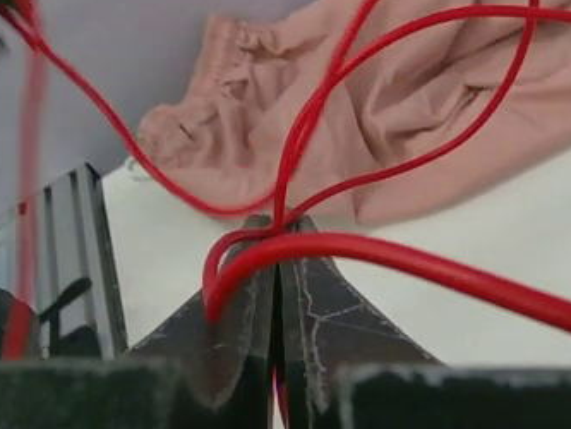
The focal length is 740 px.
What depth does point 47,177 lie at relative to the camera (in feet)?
2.389

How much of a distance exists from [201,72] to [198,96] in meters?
0.035

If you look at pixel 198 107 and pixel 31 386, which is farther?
pixel 198 107

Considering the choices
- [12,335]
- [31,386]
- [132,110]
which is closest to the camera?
[31,386]

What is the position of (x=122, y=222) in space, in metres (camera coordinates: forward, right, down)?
(0.639, -0.140, 0.006)

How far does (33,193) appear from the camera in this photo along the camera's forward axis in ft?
2.402

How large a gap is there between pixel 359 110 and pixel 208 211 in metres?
0.132

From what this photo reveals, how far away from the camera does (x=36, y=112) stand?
0.683 meters

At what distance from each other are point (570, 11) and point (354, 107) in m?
0.169

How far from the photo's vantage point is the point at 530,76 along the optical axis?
1.613 ft

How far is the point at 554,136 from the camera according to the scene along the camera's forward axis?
471mm

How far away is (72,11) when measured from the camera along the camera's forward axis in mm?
633

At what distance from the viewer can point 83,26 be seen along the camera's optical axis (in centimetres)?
64.5

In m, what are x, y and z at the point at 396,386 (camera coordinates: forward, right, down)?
(0.035, 0.005, 0.008)

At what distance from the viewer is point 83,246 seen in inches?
25.19

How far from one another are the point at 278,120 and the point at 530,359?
0.229m

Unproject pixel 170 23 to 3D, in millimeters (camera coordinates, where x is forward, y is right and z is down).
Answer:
(667, -106, -176)

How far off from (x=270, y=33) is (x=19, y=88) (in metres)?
0.233

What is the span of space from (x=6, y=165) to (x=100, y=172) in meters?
0.088

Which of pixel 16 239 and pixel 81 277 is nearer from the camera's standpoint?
pixel 81 277

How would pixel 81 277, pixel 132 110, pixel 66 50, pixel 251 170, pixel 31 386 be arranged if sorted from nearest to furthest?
pixel 31 386 < pixel 251 170 < pixel 81 277 < pixel 66 50 < pixel 132 110

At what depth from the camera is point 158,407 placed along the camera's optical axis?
1.41 inches

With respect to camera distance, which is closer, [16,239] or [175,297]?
[175,297]
